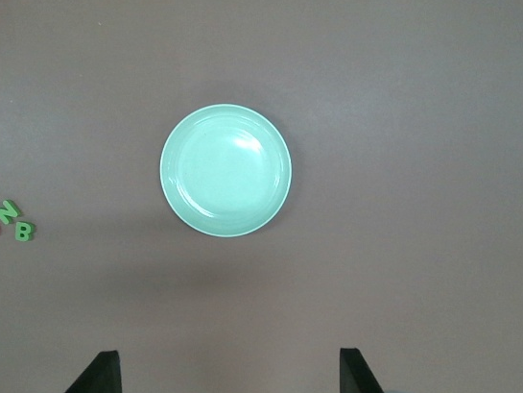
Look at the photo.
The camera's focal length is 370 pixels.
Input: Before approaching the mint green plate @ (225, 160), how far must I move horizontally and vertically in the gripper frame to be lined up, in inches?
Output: Left 1.2 in / up 4.1 in.
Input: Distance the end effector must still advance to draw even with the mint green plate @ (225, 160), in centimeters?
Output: 42.9 cm.
